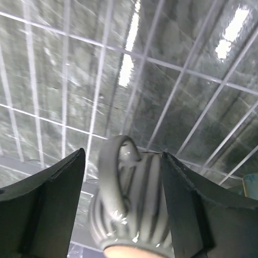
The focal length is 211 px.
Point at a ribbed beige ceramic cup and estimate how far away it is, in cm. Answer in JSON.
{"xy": [129, 206], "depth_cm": 14.1}
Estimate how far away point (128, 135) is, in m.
0.247
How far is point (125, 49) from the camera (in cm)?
17.9
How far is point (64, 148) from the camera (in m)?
0.292
